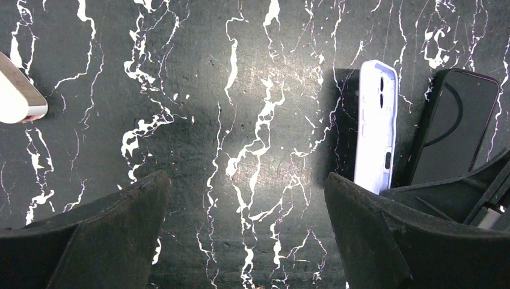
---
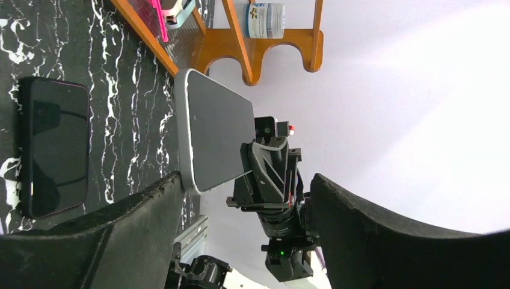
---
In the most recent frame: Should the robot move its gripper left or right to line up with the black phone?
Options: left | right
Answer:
left
